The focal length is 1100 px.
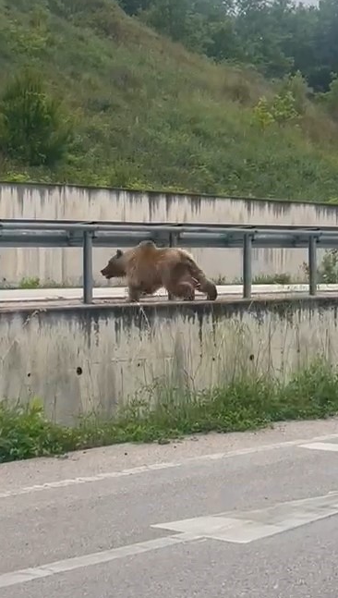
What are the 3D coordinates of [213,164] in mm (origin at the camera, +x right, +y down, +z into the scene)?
(1584, -4736, 38698)

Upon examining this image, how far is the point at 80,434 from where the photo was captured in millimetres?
9510

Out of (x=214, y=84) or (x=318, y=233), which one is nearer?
(x=318, y=233)

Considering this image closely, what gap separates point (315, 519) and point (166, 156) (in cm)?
3191

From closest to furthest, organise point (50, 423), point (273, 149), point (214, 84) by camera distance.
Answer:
point (50, 423) → point (273, 149) → point (214, 84)

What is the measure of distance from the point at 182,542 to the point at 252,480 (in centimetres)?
181

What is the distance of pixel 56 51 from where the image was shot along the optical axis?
165 ft

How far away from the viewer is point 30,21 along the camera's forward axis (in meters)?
54.0

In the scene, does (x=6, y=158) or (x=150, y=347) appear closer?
(x=150, y=347)

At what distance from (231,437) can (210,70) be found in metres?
51.9

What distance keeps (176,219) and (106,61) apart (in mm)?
26632

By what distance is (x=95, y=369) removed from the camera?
33.8ft

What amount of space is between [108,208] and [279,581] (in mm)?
19339

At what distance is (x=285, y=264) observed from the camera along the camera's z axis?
26484mm

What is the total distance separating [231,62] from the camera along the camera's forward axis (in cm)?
7392

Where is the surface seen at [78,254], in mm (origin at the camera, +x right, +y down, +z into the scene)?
(-1866, -909, 22511)

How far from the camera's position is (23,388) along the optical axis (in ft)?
31.7

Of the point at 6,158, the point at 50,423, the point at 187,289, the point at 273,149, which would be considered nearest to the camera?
the point at 50,423

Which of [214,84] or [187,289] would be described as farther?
[214,84]

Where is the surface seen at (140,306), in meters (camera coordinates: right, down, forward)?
(-0.28, 0.07, 10.78)

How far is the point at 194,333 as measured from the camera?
11.3 m

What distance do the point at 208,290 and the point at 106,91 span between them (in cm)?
3530

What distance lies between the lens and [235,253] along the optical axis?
83.0 ft
